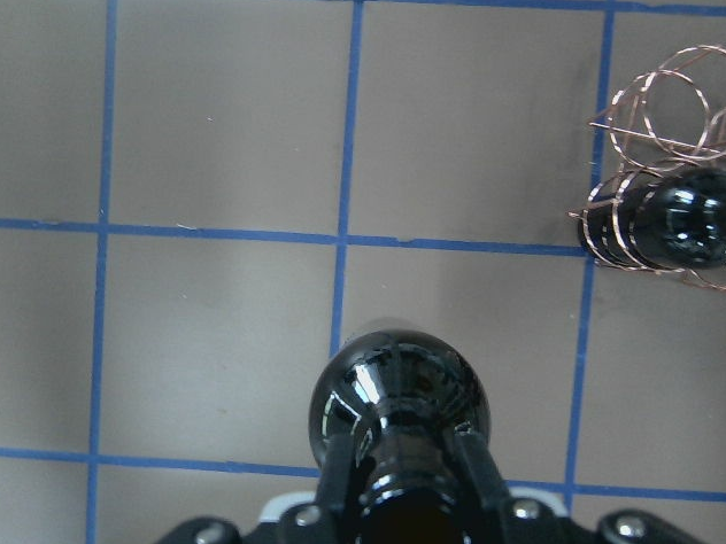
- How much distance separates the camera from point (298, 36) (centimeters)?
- Looks like 52 centimeters.
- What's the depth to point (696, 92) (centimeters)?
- Roughly 51 centimeters.
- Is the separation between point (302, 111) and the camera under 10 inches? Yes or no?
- no
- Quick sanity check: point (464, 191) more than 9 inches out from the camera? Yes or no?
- yes
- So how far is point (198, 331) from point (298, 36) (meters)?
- I'd say 0.31 meters.
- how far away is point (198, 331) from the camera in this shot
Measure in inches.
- Estimated at 21 inches.
